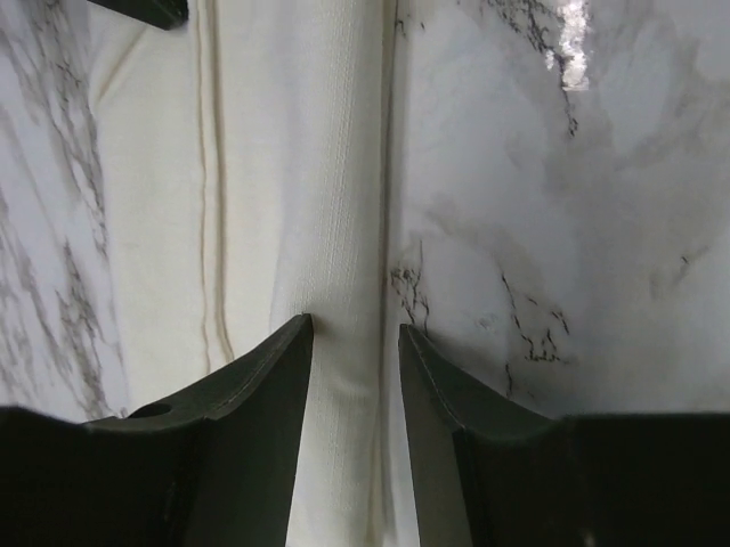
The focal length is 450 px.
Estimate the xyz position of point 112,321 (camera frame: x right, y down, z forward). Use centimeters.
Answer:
(-16.5, 2.8, 28.5)

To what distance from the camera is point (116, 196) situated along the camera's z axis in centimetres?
22.0

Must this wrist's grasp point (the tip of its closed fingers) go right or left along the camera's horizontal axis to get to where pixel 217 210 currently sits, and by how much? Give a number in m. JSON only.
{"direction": "left", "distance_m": 0.057}

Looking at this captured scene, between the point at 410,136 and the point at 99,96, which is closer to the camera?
the point at 410,136

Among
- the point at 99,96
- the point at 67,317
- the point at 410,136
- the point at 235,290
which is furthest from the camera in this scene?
the point at 67,317

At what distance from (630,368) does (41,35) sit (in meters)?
0.332

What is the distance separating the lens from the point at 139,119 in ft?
0.665

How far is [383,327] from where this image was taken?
0.518 ft

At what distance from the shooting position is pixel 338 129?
5.33 inches

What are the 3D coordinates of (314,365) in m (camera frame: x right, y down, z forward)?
(-0.019, 0.030, 0.155)

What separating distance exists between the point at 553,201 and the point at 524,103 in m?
0.026

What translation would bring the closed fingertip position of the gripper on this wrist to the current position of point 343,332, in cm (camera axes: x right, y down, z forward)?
(-0.2, -0.1, 0.2)

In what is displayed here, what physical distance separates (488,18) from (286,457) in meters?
0.124

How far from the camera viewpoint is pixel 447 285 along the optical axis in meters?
0.140

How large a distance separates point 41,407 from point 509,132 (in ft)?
1.591

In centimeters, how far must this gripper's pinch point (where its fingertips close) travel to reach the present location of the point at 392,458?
5.5

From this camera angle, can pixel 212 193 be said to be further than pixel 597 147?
Yes

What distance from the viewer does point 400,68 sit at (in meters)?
0.132

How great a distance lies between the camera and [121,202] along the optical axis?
219 millimetres

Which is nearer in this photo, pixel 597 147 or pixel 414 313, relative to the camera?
pixel 597 147

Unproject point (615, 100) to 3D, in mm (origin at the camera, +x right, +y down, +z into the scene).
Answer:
(58, -42, 103)

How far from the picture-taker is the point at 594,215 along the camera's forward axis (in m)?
0.111

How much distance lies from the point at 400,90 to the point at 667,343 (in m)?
0.100

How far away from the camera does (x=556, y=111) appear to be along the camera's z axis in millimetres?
111

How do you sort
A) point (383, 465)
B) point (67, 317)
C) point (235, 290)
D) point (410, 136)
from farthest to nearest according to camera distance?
point (67, 317) > point (235, 290) > point (383, 465) > point (410, 136)

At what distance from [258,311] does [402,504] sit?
3.78 inches

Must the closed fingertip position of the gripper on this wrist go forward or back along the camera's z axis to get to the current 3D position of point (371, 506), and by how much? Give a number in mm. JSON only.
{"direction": "forward", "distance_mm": 26}
